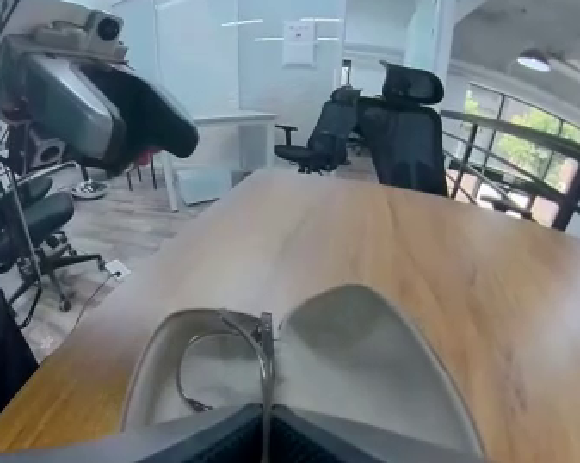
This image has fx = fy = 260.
Find the distance between the spot at 307,200 and the camera.
A. 41.5 centimetres
B. 89.6 centimetres
C. 28.2 centimetres
D. 61.0 centimetres
Answer: A.
Find the distance between the case at pixel 376,348 and the camera.
A. 14.0 centimetres
B. 6.6 centimetres
C. 9.6 centimetres
Answer: A.
Find the distance between the spot at 296,69 and the camera.
A. 272.2 centimetres
B. 140.1 centimetres
Answer: A.
Find the distance between the spot at 296,45 and the camera.
A. 619.1 centimetres
B. 260.9 centimetres
C. 401.9 centimetres
Answer: B.
Find the distance between the spot at 451,407 and the camera.
A. 9.5 centimetres
B. 17.6 centimetres
C. 60.0 centimetres
D. 32.5 centimetres
Answer: A.
Find the distance between the spot at 312,47 and the camera.
A. 259.4 centimetres
B. 128.1 centimetres
Answer: A.
